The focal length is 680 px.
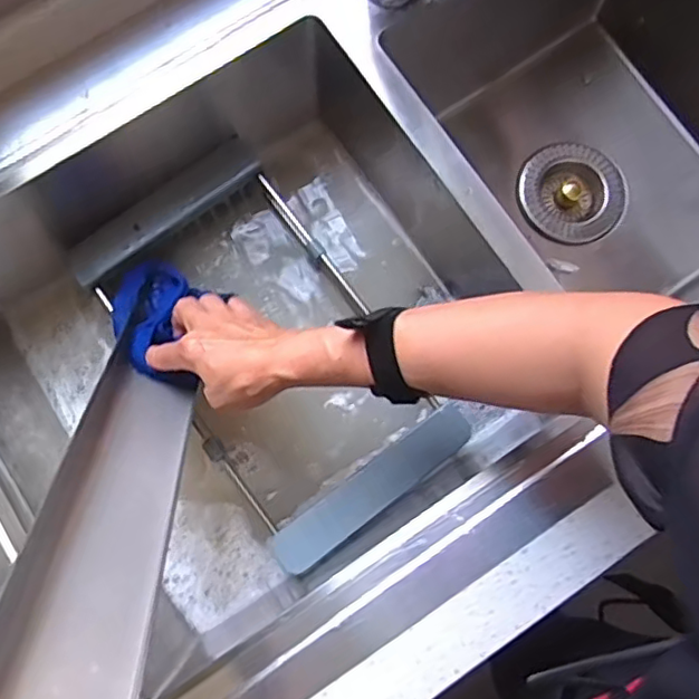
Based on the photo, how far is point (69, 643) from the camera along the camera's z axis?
30.9 cm

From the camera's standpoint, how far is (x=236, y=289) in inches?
25.27

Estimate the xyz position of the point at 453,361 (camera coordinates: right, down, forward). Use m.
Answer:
(0.061, 0.007, 0.396)

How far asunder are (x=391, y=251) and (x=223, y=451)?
24.4 centimetres

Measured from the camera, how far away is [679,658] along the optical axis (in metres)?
0.248

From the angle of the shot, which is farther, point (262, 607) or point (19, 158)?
point (262, 607)

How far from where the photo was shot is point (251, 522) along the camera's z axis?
1.975ft

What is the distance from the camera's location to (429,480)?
0.620m

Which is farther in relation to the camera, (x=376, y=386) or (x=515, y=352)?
(x=376, y=386)

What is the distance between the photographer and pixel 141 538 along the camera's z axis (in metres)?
0.391

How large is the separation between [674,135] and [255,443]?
0.555 meters

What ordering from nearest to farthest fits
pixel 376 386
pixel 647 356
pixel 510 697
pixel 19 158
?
pixel 647 356
pixel 376 386
pixel 19 158
pixel 510 697

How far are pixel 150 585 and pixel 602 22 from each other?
0.744 m

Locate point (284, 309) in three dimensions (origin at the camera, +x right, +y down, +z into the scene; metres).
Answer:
(-0.061, -0.037, 0.638)

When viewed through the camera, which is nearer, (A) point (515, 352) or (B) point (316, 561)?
(A) point (515, 352)

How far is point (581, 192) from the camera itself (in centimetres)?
73.0

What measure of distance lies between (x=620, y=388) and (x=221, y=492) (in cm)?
38.8

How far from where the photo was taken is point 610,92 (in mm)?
781

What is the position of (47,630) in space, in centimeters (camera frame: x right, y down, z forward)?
(-13.7, 12.8, 30.8)

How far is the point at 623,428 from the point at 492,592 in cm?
19.5

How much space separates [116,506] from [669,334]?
0.313 meters

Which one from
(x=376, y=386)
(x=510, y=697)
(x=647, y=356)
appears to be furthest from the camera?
(x=510, y=697)

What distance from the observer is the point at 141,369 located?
0.546 m
